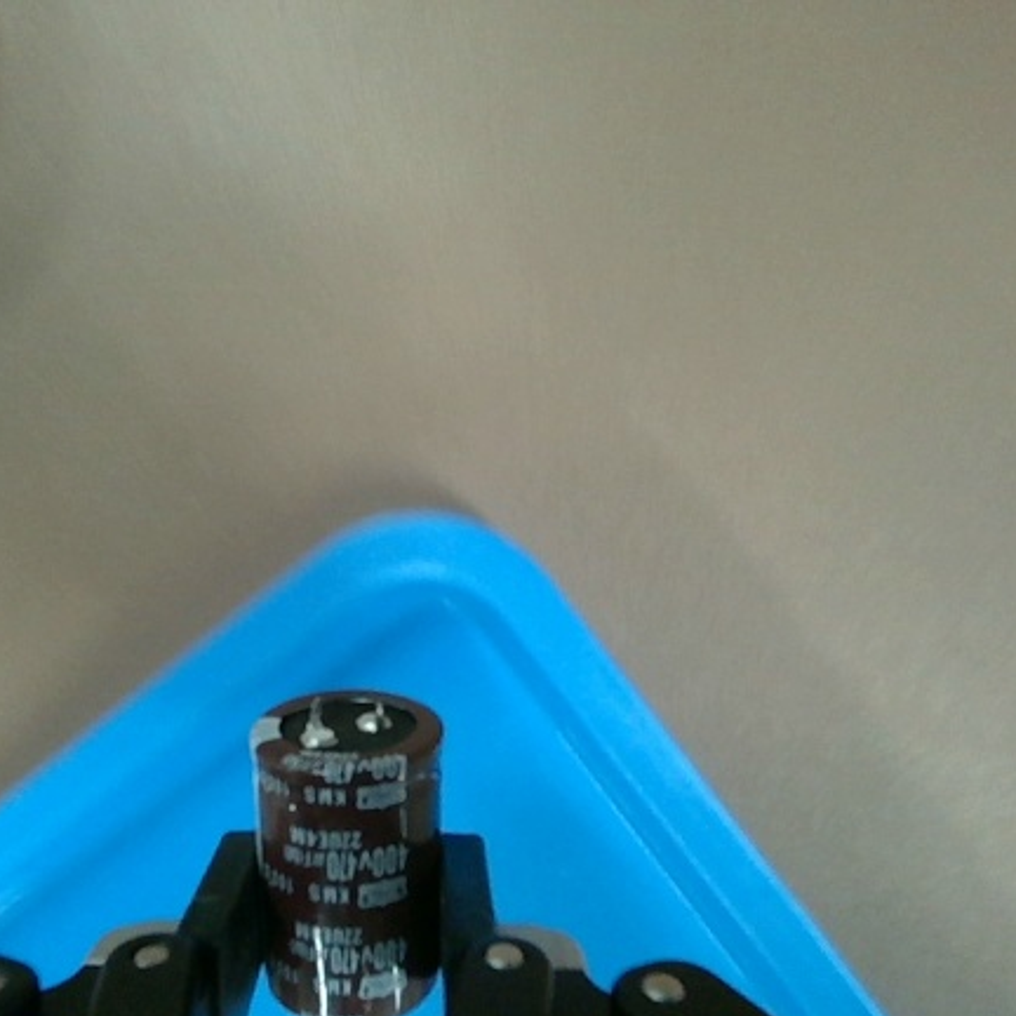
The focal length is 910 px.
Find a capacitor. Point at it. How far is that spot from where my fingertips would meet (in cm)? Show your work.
Where the fingertips would meet: pixel (350, 918), depth ≈ 16.4 cm
Capacitor: pixel (349, 758), depth ≈ 13.2 cm
Forward = object depth - fingertip depth = 13.2 - 16.4 = -3.2 cm
Right of the fingertips ≈ 0.2 cm
Down from the fingertips ≈ -3.6 cm
Straight-line distance = √(forward² + right² + down²) = √((-3.2)² + 0.2² + (-3.6)²) = 4.8 cm
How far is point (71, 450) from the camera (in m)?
0.245
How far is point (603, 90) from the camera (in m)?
0.215
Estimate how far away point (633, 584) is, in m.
0.229
